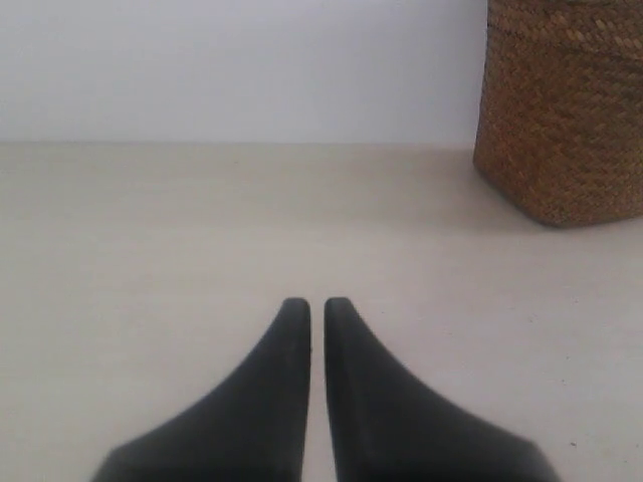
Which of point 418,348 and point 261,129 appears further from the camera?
point 261,129

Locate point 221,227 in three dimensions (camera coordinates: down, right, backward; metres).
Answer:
(0.009, -0.100, -0.506)

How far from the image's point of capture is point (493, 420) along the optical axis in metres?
0.32

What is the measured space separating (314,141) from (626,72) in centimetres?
38.5

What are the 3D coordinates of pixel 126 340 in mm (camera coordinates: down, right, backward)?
(91, -143, -369)

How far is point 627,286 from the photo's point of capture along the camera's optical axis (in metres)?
0.44

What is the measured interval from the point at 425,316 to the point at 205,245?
0.22 metres

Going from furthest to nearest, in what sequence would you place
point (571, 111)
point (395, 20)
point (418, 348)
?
point (395, 20), point (571, 111), point (418, 348)

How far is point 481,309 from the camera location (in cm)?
40.8

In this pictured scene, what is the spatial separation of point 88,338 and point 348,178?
1.127 feet

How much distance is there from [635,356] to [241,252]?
33.0 centimetres

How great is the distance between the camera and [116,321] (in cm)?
38.7

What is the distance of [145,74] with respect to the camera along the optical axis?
640mm

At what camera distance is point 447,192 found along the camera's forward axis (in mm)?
581

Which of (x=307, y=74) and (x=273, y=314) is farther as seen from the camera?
(x=307, y=74)

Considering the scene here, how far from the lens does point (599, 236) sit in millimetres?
506

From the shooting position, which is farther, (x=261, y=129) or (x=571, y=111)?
(x=261, y=129)

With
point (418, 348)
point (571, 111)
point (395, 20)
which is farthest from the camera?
point (395, 20)

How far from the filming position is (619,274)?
452mm

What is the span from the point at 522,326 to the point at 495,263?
0.272 feet

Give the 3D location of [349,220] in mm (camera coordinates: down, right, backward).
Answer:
(2, 31, -523)

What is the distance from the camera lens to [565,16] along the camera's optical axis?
399 millimetres

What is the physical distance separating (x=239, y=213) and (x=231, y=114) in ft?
0.65
